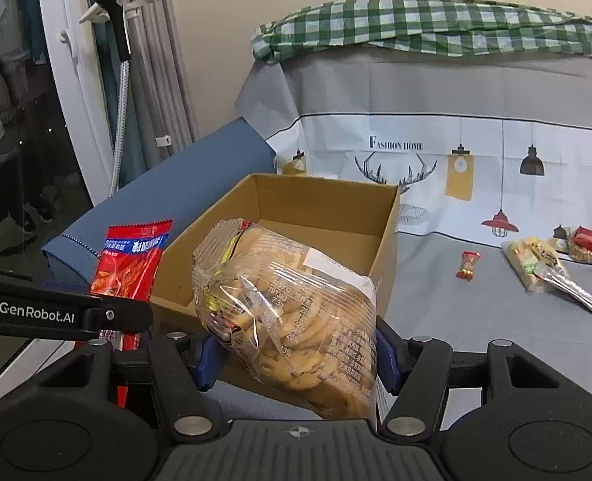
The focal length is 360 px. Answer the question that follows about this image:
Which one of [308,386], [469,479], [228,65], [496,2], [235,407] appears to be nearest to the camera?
[469,479]

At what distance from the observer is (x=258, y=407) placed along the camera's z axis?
0.421 m

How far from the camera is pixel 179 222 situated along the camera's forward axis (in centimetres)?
55.9

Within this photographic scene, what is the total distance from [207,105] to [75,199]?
668 millimetres

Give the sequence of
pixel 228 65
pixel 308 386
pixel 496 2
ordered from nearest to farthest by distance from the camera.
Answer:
pixel 308 386, pixel 496 2, pixel 228 65

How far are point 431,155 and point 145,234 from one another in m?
0.698

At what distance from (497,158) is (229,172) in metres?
0.565

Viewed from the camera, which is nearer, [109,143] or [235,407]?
[235,407]

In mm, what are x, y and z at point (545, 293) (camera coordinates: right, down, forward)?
(404, 88, 481)

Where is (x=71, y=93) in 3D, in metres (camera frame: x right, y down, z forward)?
(-0.782, -0.508, 1.004)

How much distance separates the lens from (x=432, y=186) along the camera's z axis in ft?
2.468

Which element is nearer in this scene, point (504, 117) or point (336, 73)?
point (504, 117)

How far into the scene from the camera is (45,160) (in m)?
1.296

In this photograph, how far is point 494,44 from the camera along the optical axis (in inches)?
24.65

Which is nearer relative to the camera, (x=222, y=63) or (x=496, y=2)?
(x=496, y=2)

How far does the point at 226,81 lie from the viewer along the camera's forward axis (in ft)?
3.671

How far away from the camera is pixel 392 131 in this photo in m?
0.790

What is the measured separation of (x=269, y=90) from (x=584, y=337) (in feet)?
2.744

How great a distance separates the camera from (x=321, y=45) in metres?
0.762

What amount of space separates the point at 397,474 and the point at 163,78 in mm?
1247

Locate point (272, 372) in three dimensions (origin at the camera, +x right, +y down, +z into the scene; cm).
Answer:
(-0.7, 4.1, 10.7)

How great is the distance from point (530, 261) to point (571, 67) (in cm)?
48.0

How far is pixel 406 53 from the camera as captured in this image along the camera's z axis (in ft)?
2.354
